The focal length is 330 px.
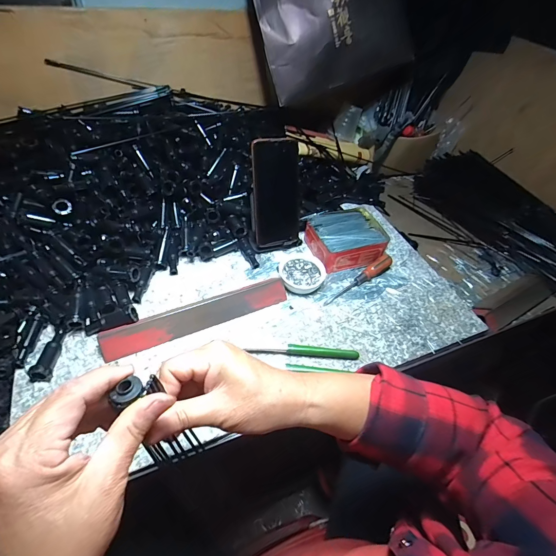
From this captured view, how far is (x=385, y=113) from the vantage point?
0.749 metres

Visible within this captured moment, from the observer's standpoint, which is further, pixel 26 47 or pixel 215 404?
pixel 26 47

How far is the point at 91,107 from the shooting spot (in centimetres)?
60.9

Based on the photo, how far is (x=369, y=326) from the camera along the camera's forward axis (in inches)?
19.44

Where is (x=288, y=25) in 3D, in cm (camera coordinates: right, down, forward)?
(1.8, -44.1, 57.2)

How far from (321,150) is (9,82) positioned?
1.859ft

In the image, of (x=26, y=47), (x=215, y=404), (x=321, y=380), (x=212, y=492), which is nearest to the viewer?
(x=215, y=404)

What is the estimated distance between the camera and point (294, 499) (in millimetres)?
1005

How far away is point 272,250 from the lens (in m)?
0.583

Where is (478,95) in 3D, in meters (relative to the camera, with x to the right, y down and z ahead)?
(0.449, -0.409, 0.734)

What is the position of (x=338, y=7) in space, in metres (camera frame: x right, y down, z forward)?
(0.106, -0.475, 0.575)

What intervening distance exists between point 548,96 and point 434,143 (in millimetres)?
324

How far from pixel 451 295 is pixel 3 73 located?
0.827 meters

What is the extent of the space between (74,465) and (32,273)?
38.6 cm

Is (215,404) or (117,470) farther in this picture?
(215,404)

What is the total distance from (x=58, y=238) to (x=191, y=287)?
19.9cm

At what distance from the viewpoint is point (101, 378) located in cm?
19.2

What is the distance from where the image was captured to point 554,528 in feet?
0.699

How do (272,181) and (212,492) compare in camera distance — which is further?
(212,492)

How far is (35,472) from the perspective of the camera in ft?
0.497

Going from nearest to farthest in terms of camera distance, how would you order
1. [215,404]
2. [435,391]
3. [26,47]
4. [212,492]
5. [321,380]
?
[215,404]
[321,380]
[435,391]
[26,47]
[212,492]

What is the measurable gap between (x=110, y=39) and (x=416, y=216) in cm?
68.6

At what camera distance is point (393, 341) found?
1.576 feet
